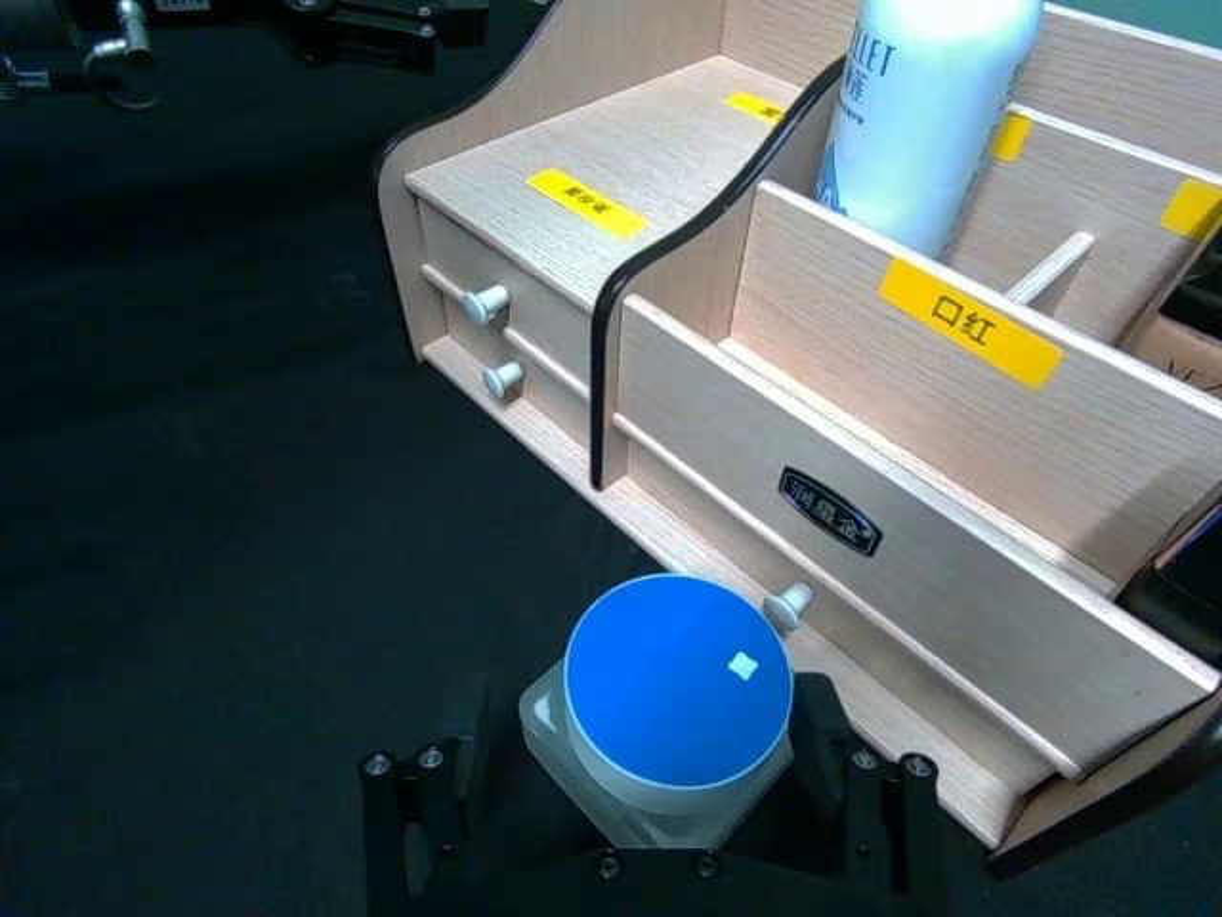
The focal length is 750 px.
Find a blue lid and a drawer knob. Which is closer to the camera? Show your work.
Blue lid: at (676, 669), depth ≈ 17.6 cm
Drawer knob: at (482, 306), depth ≈ 25.3 cm
Depths: 17.6 < 25.3
Closer: blue lid
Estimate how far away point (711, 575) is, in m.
0.251
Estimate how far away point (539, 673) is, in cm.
23.2
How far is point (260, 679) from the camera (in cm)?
22.8
